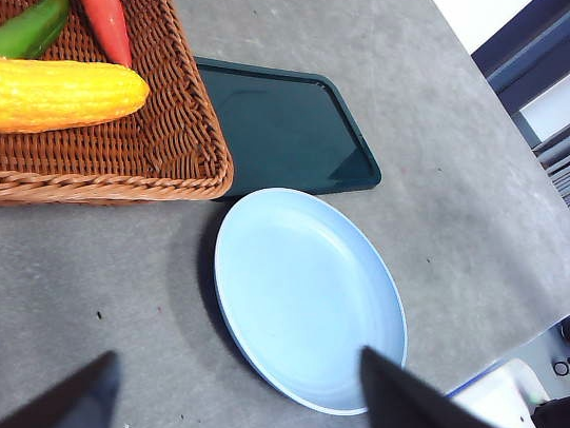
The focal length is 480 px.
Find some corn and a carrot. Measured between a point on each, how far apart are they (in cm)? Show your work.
Corn: pixel (51, 94), depth ≈ 30.8 cm
Carrot: pixel (106, 23), depth ≈ 39.3 cm
Difference across the image ≈ 8.5 cm
Depth difference = 39.3 − 30.8 = 8.5 cm
Straight-line distance = √(difference across the image² + depth difference²) = √(8.5² + 8.5²) = 12.0 cm
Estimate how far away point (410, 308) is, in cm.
49.9
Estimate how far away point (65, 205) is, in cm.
34.0
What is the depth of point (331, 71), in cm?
65.0
